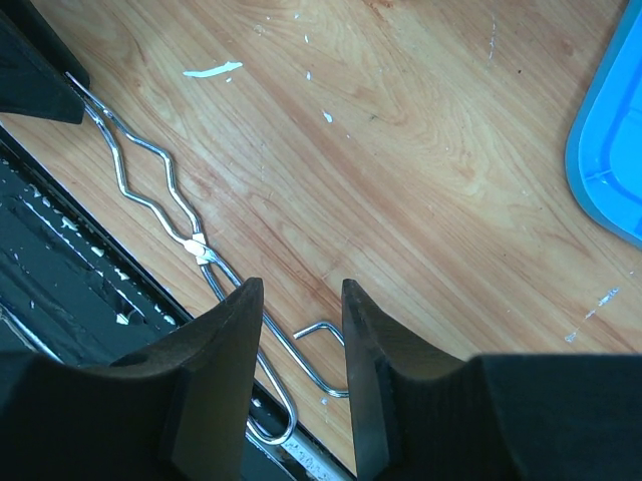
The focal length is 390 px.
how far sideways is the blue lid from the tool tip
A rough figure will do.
Close to 17 cm right.
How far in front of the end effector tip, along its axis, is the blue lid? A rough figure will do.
Approx. 10 cm.
